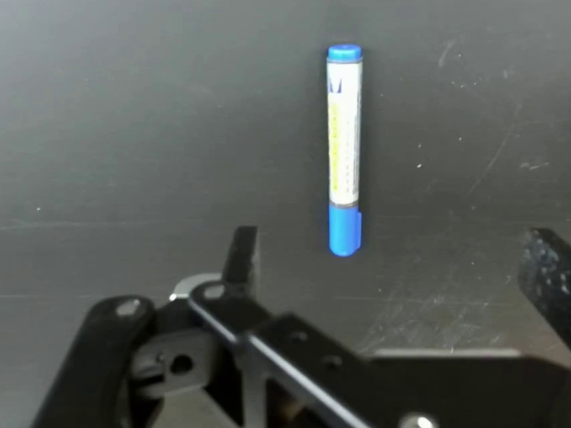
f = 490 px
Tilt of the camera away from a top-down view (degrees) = 30
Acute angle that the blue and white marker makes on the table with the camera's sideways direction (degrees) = 87
